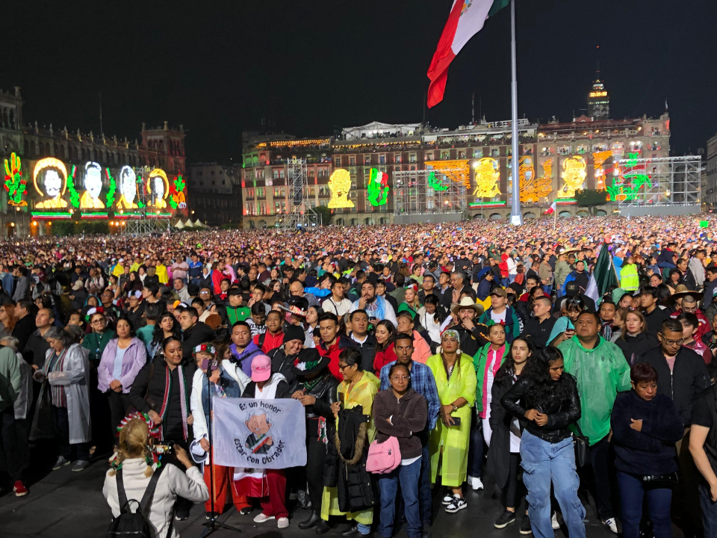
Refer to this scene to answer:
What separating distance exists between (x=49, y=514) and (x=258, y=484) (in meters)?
1.68

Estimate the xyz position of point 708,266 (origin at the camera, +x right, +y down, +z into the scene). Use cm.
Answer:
(570, -4, 1144)

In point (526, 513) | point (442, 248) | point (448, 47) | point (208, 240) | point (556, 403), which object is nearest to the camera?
point (556, 403)

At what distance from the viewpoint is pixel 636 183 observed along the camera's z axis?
71264 millimetres

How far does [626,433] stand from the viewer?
4.19 m

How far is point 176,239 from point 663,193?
50465 millimetres

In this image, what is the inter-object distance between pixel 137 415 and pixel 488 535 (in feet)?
8.62

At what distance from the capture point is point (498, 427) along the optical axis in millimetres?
5120

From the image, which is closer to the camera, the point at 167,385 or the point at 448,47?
the point at 167,385

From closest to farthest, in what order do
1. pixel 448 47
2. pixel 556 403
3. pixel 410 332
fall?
pixel 556 403, pixel 410 332, pixel 448 47

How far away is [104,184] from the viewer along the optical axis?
255 feet

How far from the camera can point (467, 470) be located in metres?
6.00

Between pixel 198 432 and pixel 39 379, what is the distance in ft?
6.42

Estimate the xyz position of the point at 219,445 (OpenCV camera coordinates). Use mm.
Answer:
(-1026, 1302, 5208)

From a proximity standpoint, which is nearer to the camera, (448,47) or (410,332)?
(410,332)

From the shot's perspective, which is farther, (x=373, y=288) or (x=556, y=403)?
(x=373, y=288)

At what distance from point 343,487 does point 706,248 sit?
1319cm

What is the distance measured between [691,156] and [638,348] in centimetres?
5557

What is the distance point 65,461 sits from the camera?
662 centimetres

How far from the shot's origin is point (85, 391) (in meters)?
6.45

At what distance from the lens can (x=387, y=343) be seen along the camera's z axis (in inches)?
232

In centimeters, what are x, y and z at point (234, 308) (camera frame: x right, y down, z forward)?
(-146, 46, 829)

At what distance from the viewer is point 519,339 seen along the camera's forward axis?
4.91 m
